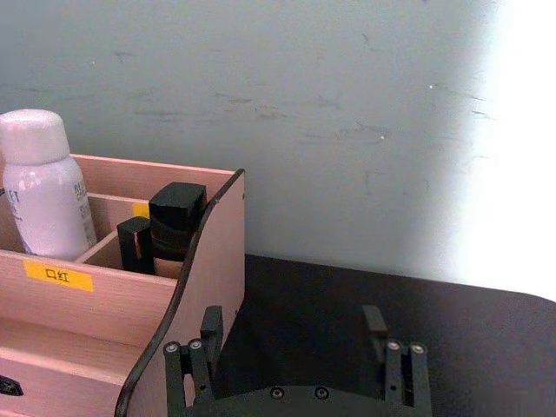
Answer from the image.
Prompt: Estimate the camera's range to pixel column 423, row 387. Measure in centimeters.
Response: Pixel column 423, row 387 appears at a camera distance of 11.5 cm.

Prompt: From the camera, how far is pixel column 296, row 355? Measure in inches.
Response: Pixel column 296, row 355 has a depth from the camera of 11.2 in.

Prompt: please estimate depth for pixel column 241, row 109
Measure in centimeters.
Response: The camera is separated from pixel column 241, row 109 by 36.2 cm.

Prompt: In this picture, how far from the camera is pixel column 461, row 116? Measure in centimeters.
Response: Pixel column 461, row 116 sits 32.7 cm from the camera.

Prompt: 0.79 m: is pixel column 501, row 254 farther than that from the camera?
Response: no

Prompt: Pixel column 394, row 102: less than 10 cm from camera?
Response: no

